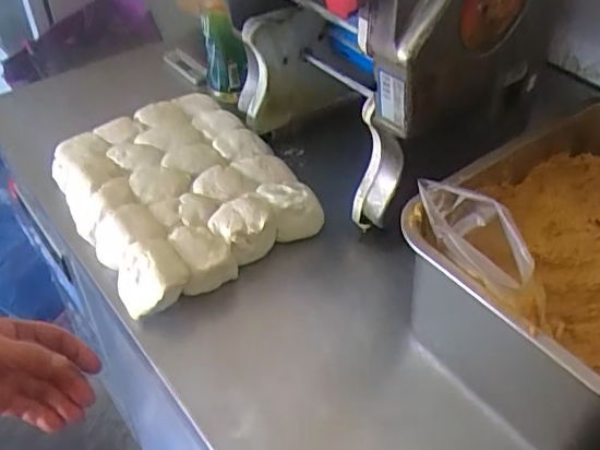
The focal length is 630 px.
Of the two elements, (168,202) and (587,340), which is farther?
(168,202)

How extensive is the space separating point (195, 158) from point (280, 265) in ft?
0.534

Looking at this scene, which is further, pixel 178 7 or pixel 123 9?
pixel 123 9

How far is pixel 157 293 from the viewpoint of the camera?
2.014ft

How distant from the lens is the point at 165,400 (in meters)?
0.637

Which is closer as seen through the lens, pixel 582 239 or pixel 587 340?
pixel 587 340

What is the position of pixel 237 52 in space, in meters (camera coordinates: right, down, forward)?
(-0.090, -0.246, 0.896)

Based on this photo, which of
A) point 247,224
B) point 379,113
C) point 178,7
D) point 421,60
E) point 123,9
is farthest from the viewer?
point 123,9

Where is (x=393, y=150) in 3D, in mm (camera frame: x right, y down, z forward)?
(96, -77, 646)

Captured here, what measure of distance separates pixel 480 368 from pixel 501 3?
0.350 metres

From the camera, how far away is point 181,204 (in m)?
0.690

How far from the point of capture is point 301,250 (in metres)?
0.750

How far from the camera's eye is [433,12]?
1.787 feet

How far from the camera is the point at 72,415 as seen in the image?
0.488m

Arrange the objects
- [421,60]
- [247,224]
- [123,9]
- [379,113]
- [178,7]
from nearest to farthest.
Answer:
[421,60] → [379,113] → [247,224] → [178,7] → [123,9]

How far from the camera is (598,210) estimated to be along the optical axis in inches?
24.99

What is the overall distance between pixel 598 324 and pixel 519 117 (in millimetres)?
302

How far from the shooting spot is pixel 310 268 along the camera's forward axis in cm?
74.8

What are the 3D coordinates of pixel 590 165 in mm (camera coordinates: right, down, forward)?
(315, -64, 679)

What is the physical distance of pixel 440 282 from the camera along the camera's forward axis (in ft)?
1.808

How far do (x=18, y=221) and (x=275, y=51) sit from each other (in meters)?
0.750

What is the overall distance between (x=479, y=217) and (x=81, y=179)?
1.474ft

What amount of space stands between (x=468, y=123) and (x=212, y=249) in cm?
31.1
